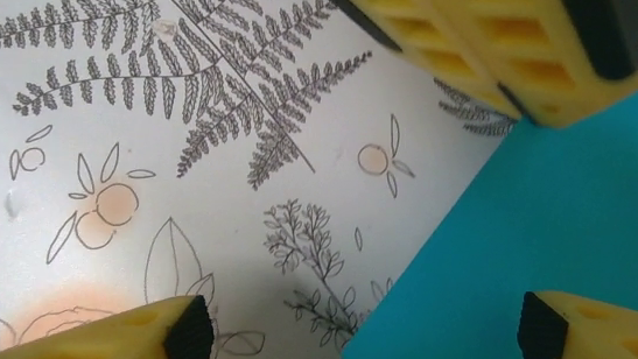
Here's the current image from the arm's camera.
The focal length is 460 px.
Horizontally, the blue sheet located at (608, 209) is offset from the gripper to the right.
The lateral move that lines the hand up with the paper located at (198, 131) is 0.04 meters to the left.
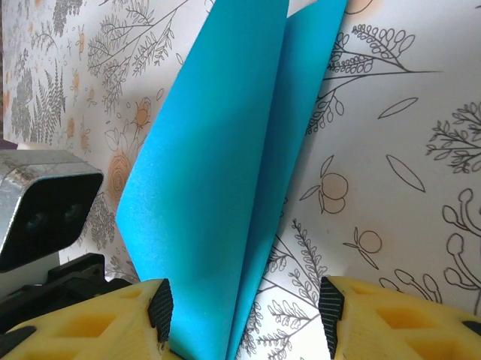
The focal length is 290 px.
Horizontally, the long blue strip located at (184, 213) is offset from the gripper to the left.
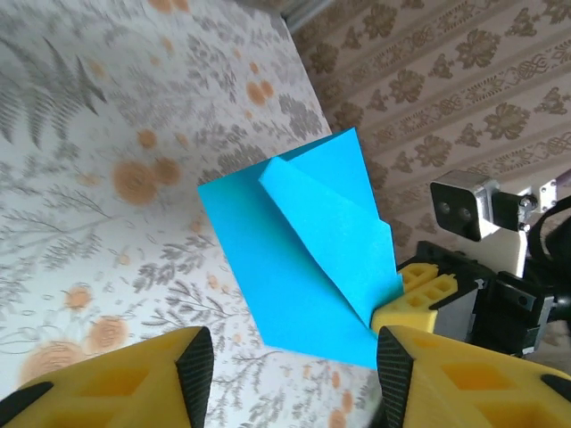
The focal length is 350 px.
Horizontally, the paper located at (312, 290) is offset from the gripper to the right.
